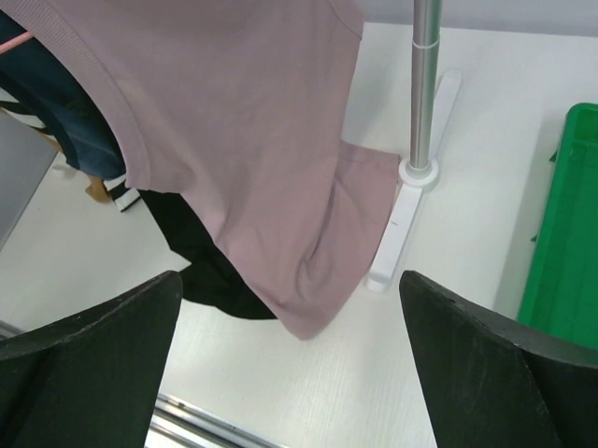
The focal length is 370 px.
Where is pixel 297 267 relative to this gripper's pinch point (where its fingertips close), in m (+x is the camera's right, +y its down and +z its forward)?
(0.002, 0.034, 0.341)

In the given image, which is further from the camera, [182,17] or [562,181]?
[562,181]

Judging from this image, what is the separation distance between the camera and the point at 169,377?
1.694 ft

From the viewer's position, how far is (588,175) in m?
0.494

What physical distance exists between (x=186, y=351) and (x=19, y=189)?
1.664ft

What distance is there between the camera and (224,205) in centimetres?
47.5

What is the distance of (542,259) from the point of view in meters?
0.414

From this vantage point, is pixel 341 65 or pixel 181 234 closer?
pixel 341 65

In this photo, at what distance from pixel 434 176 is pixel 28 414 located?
51.9 cm

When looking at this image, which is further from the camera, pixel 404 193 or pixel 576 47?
pixel 576 47

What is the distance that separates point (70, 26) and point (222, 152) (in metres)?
0.192

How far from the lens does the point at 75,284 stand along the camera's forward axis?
0.603 m

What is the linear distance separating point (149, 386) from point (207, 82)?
1.060 ft

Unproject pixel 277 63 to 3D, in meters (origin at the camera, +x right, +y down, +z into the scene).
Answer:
(-0.024, -0.186, 0.412)

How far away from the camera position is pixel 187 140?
37.8cm

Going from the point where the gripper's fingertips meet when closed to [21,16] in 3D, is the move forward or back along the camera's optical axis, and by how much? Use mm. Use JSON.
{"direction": "forward", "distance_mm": 99}

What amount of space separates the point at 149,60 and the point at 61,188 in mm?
497

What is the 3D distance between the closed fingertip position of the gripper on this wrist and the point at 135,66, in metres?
0.259

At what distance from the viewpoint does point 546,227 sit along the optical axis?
425mm

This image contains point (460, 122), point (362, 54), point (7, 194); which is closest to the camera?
point (460, 122)

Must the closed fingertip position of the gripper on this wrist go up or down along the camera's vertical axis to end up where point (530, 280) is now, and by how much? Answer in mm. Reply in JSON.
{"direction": "down", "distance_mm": 40}

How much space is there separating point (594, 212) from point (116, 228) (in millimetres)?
719

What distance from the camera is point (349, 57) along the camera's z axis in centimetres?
44.6

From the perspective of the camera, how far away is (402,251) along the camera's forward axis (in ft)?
1.674

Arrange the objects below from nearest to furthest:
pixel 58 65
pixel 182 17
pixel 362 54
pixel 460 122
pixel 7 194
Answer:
pixel 182 17 < pixel 58 65 < pixel 460 122 < pixel 362 54 < pixel 7 194

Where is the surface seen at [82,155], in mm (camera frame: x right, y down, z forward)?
(-273, -91, 458)

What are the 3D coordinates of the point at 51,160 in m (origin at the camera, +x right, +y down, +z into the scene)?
(-0.497, -0.135, 0.728)
